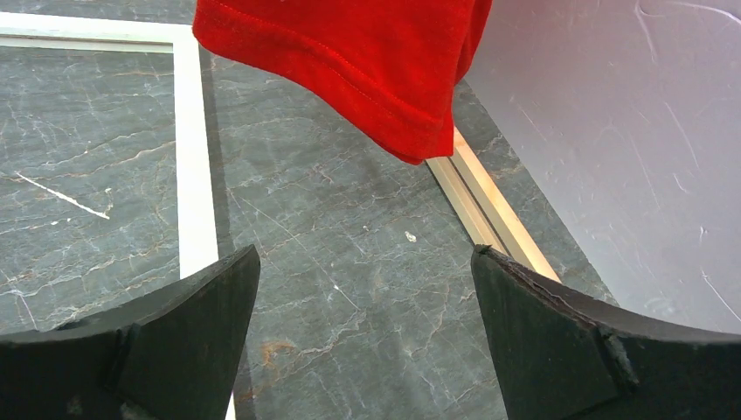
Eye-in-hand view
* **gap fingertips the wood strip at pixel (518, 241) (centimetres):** 14.4
